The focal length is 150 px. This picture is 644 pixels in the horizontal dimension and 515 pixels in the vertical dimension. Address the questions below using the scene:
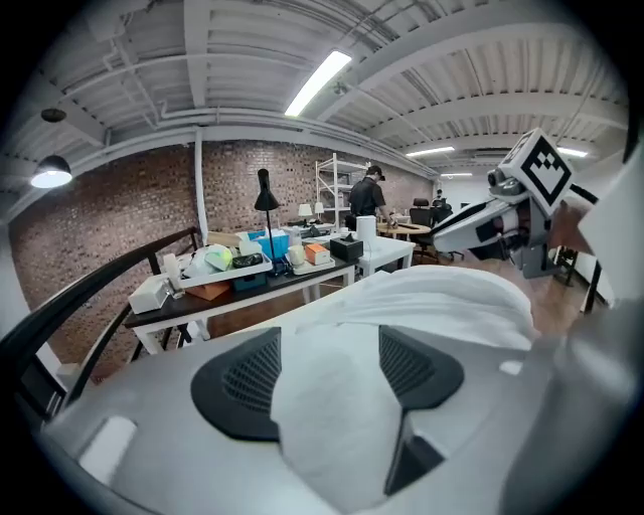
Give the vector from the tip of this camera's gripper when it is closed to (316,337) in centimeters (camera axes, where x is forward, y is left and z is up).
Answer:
(23.3, 3.1, -15.0)

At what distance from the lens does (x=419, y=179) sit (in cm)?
509.0

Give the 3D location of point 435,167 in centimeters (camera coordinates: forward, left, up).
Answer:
(482.3, -435.6, 346.1)

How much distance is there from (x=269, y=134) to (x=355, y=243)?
273.8cm

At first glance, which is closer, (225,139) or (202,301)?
(202,301)

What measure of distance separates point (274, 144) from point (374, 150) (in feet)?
8.550

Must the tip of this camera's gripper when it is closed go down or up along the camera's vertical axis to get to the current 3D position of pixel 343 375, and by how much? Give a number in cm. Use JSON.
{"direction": "down", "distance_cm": 17.6}

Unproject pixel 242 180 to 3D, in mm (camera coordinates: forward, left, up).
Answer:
(2205, 1390, 1225)

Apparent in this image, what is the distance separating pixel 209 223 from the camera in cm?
208.2

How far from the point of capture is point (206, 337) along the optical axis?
3.662 feet

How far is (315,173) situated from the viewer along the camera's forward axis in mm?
2882

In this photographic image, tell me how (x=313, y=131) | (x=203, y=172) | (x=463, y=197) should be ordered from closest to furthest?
(x=203, y=172), (x=313, y=131), (x=463, y=197)

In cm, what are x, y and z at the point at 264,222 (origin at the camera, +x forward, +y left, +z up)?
(256.5, 109.1, 55.7)

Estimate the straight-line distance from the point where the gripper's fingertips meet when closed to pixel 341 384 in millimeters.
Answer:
216

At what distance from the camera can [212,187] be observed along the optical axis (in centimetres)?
198.5

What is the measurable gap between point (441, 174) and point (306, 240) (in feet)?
21.625

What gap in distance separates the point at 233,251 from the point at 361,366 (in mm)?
670

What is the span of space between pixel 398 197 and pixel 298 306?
466.2 centimetres

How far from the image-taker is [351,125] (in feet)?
9.172

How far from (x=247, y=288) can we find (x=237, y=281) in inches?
1.95

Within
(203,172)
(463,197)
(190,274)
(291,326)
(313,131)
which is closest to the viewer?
(291,326)

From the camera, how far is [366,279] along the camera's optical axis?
2.054 ft

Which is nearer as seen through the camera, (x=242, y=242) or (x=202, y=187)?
(x=242, y=242)

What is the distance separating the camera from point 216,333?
4.002ft

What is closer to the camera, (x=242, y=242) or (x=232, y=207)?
(x=242, y=242)

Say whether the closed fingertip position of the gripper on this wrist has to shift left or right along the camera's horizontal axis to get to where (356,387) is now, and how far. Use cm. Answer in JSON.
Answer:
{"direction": "right", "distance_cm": 4.6}

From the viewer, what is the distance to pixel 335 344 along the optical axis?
1.047ft
